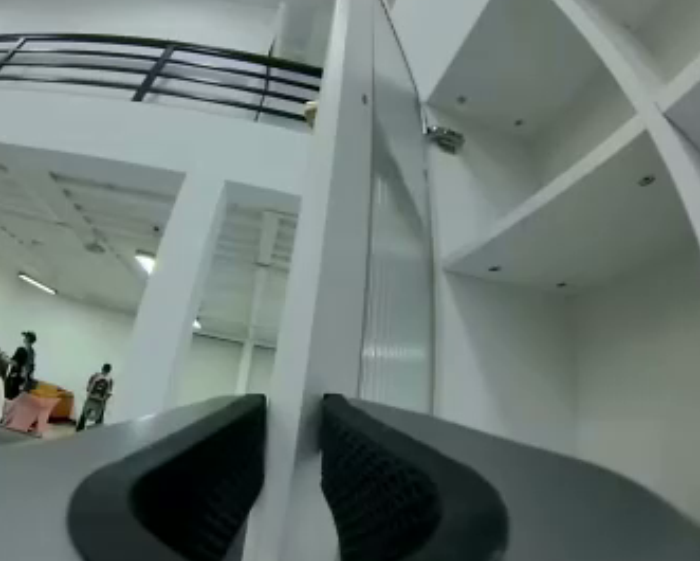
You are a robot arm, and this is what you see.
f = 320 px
the spot at pixel (235, 34) distance to camera (feet)	8.6
the spot at pixel (102, 195) distance to camera (feet)	7.1
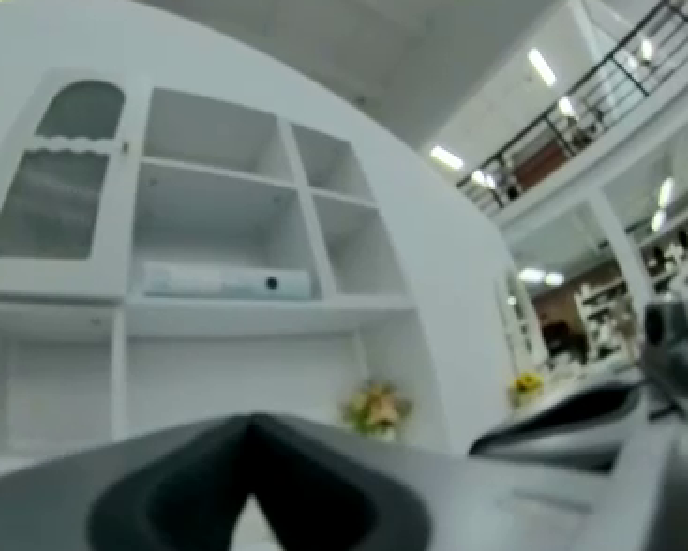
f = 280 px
the door seen at (60, 180) distance to camera (feet)	1.1
the spot at pixel (492, 178) distance to camera (feet)	15.5
